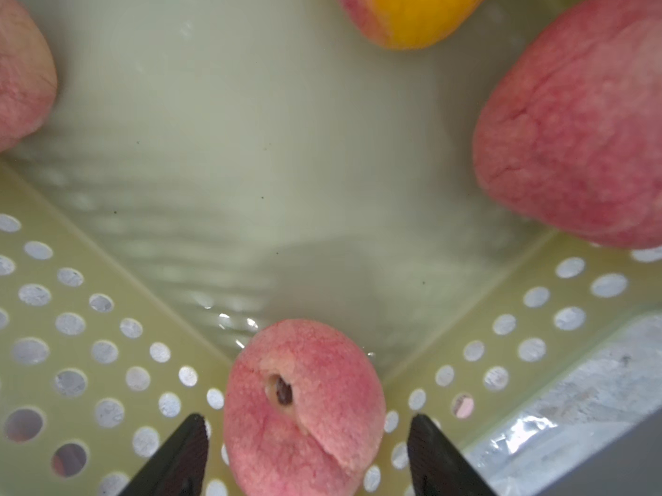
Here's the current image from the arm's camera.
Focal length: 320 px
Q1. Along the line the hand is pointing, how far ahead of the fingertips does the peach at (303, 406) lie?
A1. Around 0.012m to go.

